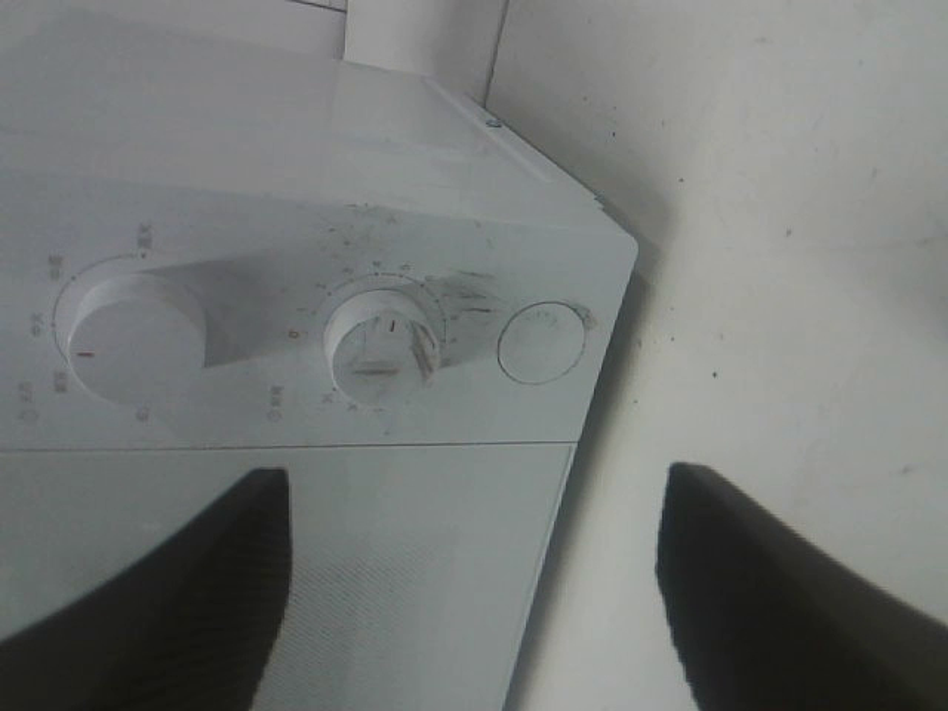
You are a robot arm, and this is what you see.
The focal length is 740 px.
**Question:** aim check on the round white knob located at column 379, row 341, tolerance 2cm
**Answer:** No.

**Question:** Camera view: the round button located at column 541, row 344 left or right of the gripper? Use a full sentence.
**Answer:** With respect to the fingers, the round button located at column 541, row 344 is located on the right.

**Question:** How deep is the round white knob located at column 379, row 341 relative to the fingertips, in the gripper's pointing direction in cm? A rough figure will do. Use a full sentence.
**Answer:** Looking down the gripper's axis, the fingertips are behind the round white knob located at column 379, row 341 by 12cm.

